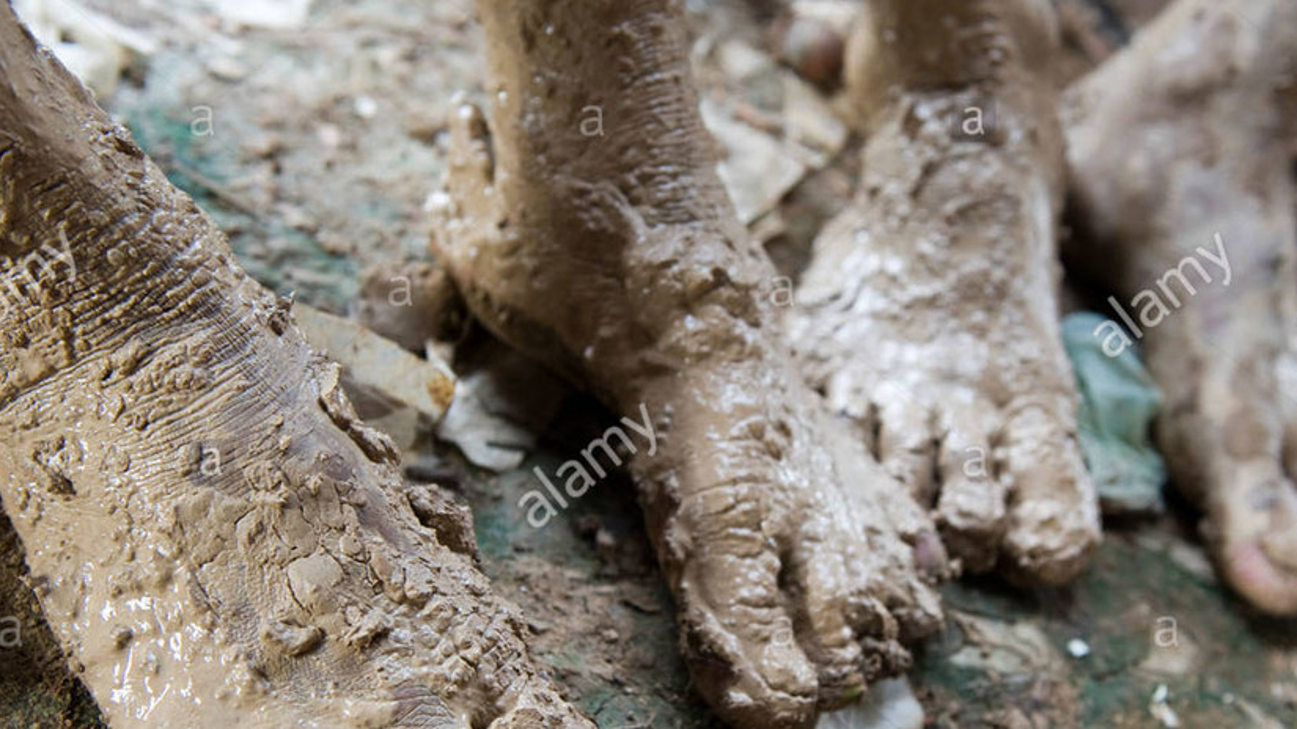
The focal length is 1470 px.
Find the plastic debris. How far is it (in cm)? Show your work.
Pixel: (1115, 420)
Edge pixels: (1085, 313), (1140, 509)
Apparent size = √((1140 − 1085)² + (509 − 313)²) = 204 px
True size ≈ 6.8 cm
Distance = focal length × true size ÷ apparent size = 1470 × 6.8 ÷ 204 = 49.0 cm
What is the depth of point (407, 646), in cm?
28.8
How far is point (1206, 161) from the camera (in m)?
0.530
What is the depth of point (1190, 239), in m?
0.521
